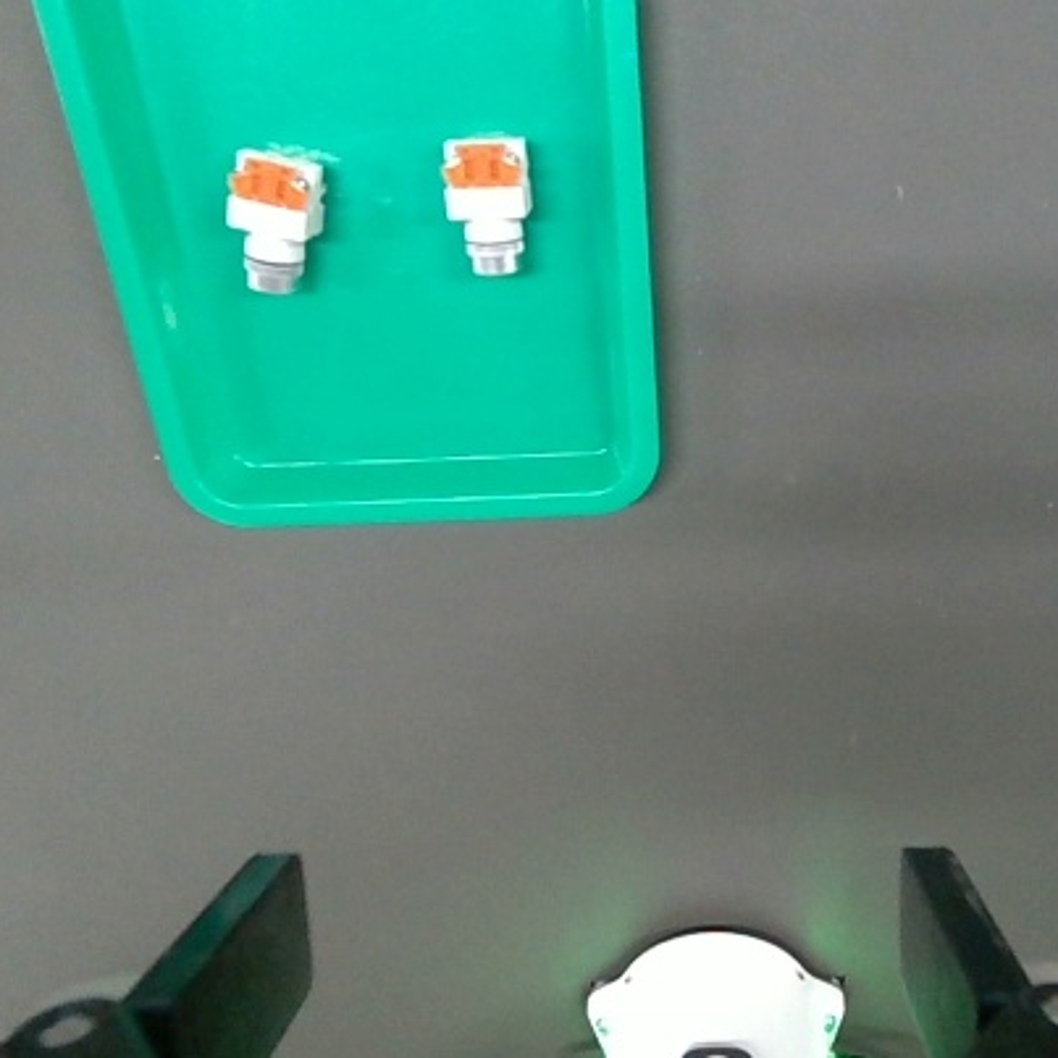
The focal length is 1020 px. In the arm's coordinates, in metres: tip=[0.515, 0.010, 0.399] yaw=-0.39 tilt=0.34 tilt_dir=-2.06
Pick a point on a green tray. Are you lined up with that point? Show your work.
Green tray: at (358, 30)
Where the gripper would land: (676, 335)
Error right in the picture ~ -0.146 m
Error up in the picture ~ 0.148 m
Picture right, in the arm's axes = (cos(yaw), sin(yaw)) = (cos(-0.39), sin(-0.39)) = (0.925, -0.380)
Picture up, in the arm's axes = (-sin(yaw), cos(yaw)) = (0.380, 0.925)
Move = error right * picture right + error up * picture up = -0.146 * (0.925, -0.380) + 0.148 * (0.380, 0.925) = (-0.079, 0.192) m
Goal = tip + move = (0.515, 0.010) + (-0.079, 0.192) = (0.436, 0.202) m
Distance to move = sqrt((-0.079)**2 + 0.192**2) = 0.208 m
Lined up (within 0.02 m)? 0.208 >= 0.02, so no
